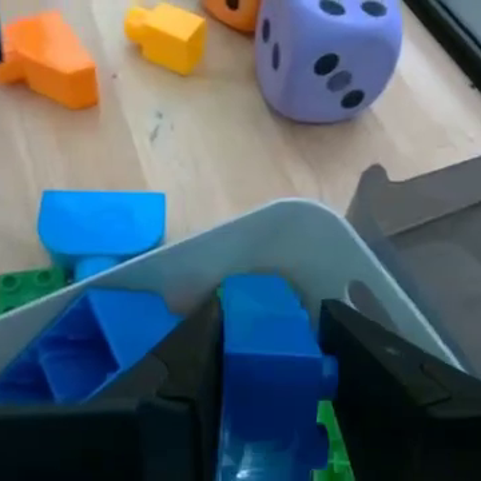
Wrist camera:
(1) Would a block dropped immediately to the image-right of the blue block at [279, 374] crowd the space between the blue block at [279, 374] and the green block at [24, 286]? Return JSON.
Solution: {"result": "no"}
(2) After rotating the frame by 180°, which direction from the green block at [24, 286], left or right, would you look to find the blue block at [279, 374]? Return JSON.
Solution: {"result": "left"}
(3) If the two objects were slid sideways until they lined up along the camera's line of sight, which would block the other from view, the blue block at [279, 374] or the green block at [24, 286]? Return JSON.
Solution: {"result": "the blue block"}
